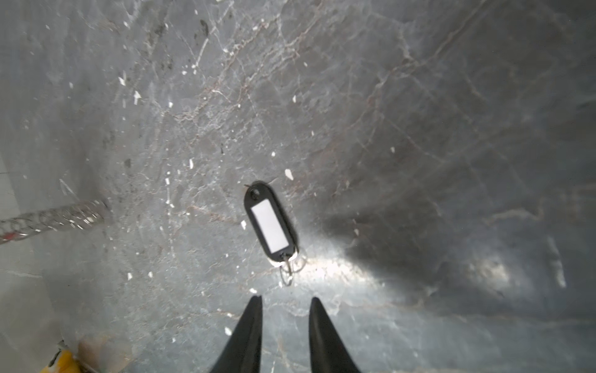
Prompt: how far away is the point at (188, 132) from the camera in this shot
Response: Around 6.1 inches.

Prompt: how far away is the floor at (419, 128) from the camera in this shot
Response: Around 3.4 inches.

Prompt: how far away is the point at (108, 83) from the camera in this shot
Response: Around 7.6 inches.

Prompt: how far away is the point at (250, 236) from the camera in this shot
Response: Around 5.7 inches.

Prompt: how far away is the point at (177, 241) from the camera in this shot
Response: Around 7.4 inches.

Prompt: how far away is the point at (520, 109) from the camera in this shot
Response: Around 2.8 inches.

